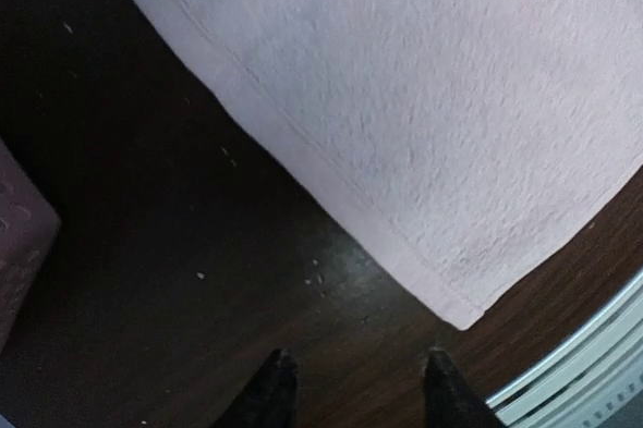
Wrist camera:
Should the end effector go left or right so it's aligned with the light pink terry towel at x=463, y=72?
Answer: right
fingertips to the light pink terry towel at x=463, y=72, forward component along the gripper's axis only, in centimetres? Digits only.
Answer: 7
